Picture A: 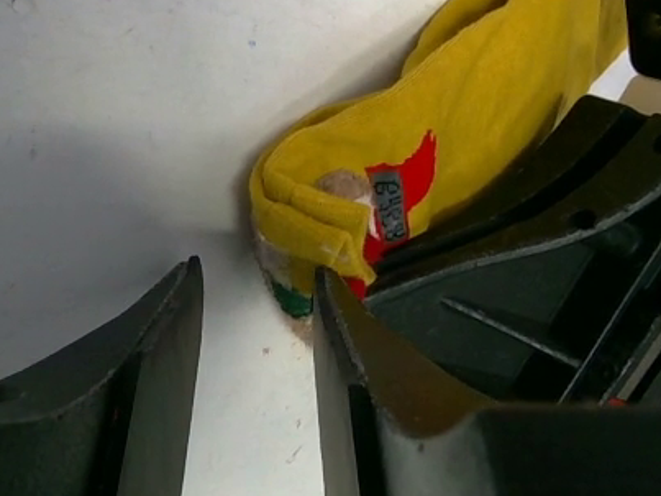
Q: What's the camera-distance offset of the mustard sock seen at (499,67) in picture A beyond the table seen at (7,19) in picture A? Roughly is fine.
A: 92 mm
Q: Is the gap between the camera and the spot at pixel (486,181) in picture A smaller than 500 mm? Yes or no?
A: Yes
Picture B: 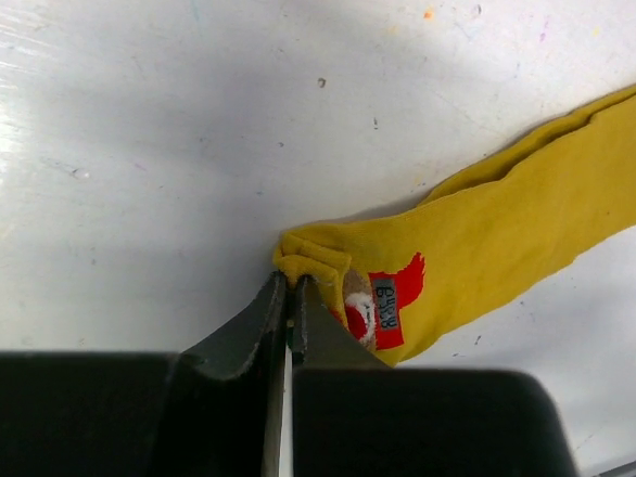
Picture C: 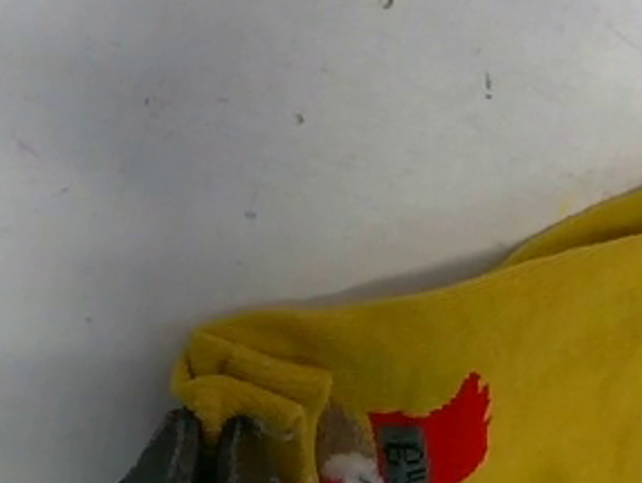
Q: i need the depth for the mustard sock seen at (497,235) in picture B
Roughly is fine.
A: 185 mm
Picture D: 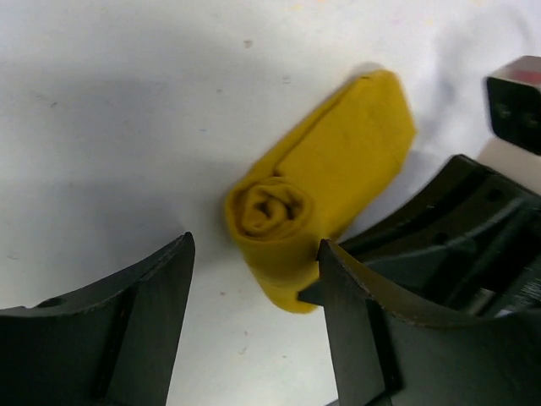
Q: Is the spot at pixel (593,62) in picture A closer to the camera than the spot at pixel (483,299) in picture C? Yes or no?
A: No
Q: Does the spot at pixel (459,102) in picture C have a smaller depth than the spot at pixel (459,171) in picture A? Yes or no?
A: Yes
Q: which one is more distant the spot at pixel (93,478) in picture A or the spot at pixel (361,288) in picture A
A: The spot at pixel (361,288) in picture A
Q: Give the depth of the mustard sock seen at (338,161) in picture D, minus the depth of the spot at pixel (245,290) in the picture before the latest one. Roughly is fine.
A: 35 mm
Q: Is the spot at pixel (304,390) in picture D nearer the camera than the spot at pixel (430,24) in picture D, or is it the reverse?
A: The spot at pixel (430,24) in picture D
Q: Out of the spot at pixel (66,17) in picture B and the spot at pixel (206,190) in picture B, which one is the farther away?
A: The spot at pixel (206,190) in picture B
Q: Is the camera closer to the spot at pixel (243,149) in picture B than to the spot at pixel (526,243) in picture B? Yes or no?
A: Yes
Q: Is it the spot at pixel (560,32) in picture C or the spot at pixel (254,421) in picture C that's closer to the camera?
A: The spot at pixel (254,421) in picture C
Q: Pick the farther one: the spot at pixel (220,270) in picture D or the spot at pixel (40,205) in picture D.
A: The spot at pixel (220,270) in picture D
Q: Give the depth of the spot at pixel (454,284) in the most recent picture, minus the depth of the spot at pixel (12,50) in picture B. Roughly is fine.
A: 78 mm
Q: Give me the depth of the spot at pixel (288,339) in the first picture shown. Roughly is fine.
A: 198 mm
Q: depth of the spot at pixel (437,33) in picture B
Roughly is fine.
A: 143 mm
